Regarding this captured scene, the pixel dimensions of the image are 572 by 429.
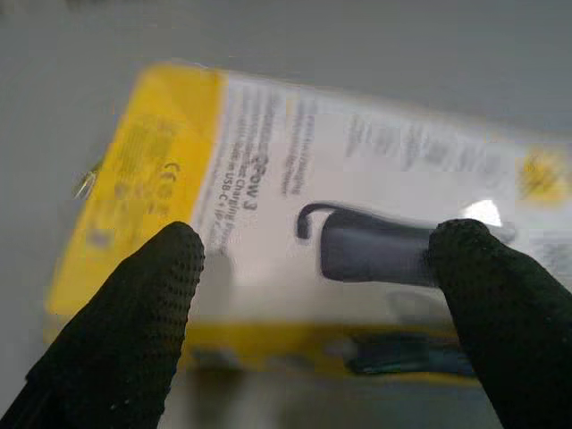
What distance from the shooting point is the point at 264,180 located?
4.93 inches

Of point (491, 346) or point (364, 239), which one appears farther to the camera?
point (364, 239)

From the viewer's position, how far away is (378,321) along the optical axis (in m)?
0.105

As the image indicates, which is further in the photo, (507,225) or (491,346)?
(507,225)

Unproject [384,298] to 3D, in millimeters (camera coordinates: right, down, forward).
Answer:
(28, 24, 107)

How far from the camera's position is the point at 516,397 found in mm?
67

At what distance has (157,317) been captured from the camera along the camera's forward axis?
0.072 meters

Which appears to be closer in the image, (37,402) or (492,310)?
(37,402)

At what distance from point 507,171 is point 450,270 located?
70mm

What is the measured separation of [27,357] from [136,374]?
8.6cm

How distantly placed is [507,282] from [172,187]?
0.334 feet

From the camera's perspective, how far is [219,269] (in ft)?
0.366

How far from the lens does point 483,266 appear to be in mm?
78

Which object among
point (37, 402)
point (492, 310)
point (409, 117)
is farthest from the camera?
point (409, 117)

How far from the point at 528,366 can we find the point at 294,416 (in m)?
0.076

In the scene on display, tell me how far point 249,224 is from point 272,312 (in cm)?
2.8

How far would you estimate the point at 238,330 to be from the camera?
0.360 ft

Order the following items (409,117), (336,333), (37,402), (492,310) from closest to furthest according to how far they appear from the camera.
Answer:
(37,402) < (492,310) < (336,333) < (409,117)

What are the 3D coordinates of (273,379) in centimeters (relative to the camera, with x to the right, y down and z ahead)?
(-0.5, 5.5, 12.3)

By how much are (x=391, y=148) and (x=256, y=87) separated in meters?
0.060

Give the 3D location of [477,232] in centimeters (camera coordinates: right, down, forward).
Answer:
(4.4, 0.4, 8.5)

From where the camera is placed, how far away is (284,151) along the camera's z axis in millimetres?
130

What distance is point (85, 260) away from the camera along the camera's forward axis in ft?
0.373
